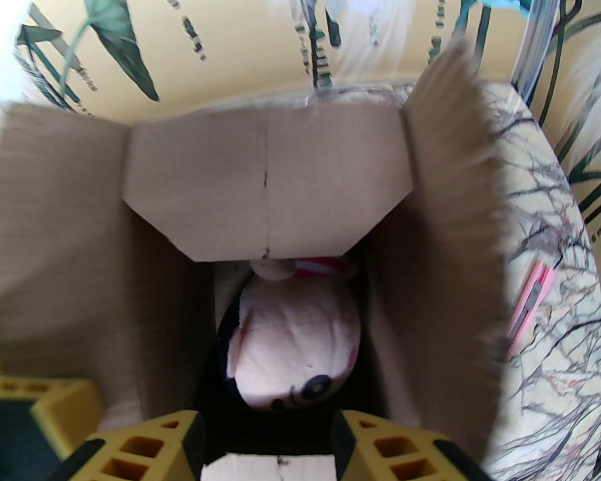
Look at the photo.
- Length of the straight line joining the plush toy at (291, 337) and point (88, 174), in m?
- Roughly 0.138 meters in a straight line.
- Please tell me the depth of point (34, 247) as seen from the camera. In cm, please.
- Maybe 9.3 centimeters.
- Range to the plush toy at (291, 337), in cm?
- That's 17.8 centimeters.
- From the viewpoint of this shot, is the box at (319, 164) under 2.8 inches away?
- no
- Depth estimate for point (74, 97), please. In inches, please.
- Maybe 16.2 inches.
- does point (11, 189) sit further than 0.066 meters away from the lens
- yes
